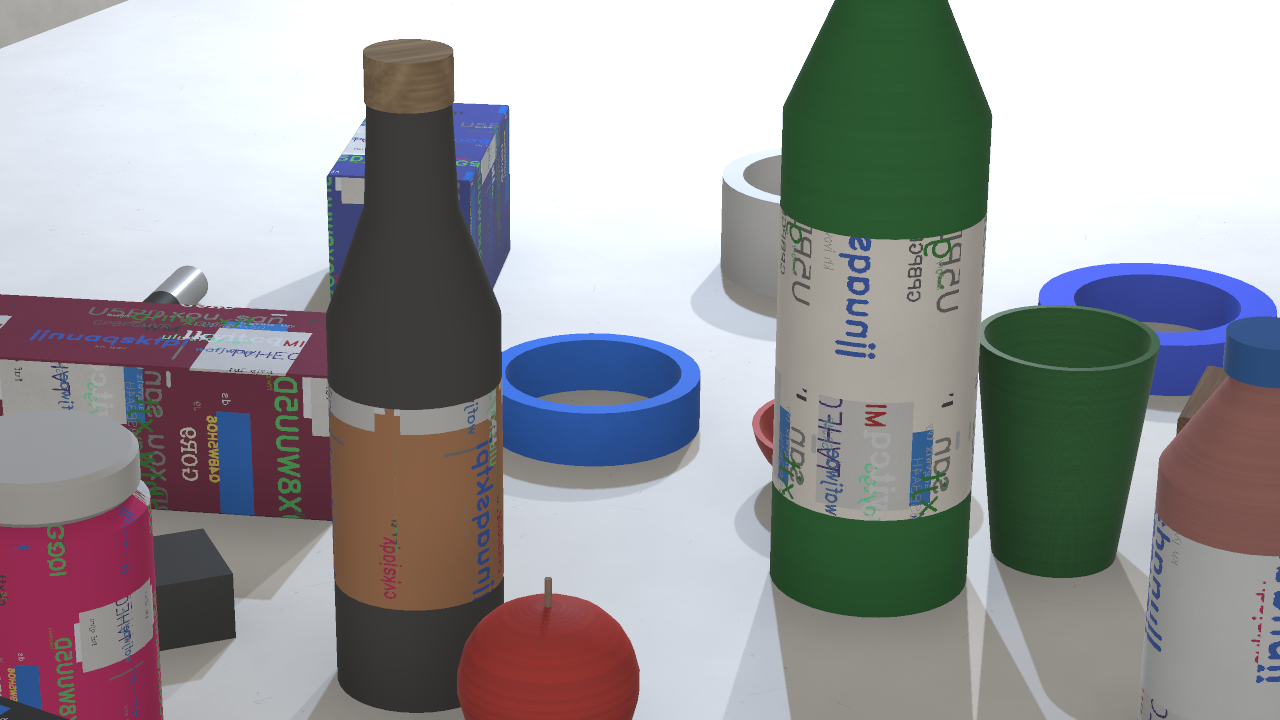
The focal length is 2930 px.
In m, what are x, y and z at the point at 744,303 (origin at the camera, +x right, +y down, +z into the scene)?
(0.050, -0.027, 1.405)

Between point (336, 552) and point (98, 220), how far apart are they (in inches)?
21.11

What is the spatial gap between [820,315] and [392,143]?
18.4 cm

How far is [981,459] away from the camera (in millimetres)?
1234

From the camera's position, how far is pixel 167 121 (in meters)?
1.671

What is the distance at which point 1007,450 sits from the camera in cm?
111.4

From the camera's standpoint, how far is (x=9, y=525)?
0.913 metres

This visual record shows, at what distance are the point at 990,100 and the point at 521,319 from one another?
17.78 inches

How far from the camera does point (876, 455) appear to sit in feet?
3.515

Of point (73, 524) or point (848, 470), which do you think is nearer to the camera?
point (73, 524)

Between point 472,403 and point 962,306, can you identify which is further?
point 962,306

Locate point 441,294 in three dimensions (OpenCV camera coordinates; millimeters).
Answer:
(-66, -22, 975)

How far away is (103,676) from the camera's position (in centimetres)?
93.6

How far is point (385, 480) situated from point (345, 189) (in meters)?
0.369

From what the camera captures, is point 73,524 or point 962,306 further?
point 962,306

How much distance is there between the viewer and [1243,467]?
93.0 centimetres

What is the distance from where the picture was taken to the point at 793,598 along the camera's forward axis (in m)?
1.109

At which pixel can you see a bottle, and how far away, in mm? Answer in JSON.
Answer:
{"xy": [413, 402], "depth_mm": 981}
